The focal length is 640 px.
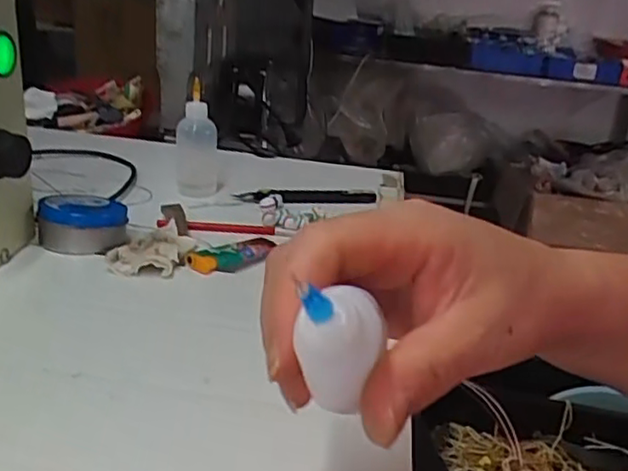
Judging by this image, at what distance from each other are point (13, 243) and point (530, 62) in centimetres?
175.8

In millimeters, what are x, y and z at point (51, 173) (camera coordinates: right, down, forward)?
(-252, -60, 615)

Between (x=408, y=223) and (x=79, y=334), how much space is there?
24.4cm

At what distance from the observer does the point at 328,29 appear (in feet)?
5.689

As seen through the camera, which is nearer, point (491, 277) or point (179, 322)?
point (491, 277)

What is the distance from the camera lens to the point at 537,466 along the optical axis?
0.683m

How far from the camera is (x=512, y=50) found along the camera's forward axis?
182.4 cm

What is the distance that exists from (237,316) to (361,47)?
142.0 centimetres

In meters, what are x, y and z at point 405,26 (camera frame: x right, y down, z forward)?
(0.297, -0.677, 2.078)

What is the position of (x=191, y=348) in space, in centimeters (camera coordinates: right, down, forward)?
(-7.1, 6.5, 36.8)

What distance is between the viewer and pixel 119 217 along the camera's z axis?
48.3cm

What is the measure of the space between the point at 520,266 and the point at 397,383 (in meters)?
0.073

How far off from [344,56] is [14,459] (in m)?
1.598

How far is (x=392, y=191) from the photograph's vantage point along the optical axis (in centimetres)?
67.5

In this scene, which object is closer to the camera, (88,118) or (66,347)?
(66,347)

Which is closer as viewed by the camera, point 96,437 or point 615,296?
point 615,296

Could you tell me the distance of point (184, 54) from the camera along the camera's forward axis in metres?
0.740

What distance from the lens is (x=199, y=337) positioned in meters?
0.378

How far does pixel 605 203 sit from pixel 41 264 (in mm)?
1807

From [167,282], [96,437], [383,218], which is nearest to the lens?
[383,218]

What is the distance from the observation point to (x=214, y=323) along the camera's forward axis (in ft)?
1.285

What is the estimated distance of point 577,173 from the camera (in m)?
2.015

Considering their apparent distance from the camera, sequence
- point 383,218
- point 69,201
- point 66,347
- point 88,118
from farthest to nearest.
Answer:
point 88,118 > point 69,201 > point 66,347 > point 383,218
